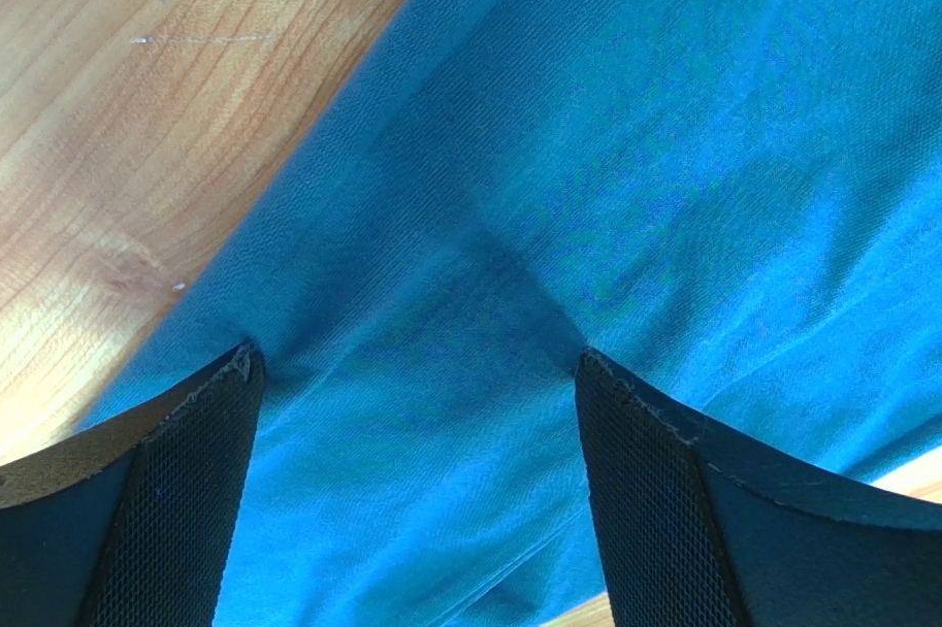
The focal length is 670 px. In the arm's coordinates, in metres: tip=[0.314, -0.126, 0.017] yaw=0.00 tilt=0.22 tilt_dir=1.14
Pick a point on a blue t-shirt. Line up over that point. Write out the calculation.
Blue t-shirt: at (683, 152)
Going straight down, the gripper lands at: (416, 355)
Error right in the picture: about 0.052 m
Error up in the picture: about 0.047 m
Picture right, in the arm's axes = (cos(yaw), sin(yaw)) = (cos(0.00), sin(0.00)) = (1.000, 0.000)
Picture up, in the arm's axes = (-sin(yaw), cos(yaw)) = (0.000, 1.000)
Move = error right * picture right + error up * picture up = 0.052 * (1.000, 0.000) + 0.047 * (0.000, 1.000) = (0.052, 0.047) m
Goal = tip + move = (0.314, -0.126) + (0.052, 0.047) = (0.366, -0.079) m
Length of the move = sqrt(0.052^2 + 0.047^2) = 0.070 m
Lined up already (within 0.02 m)? 0.070 >= 0.02, so no
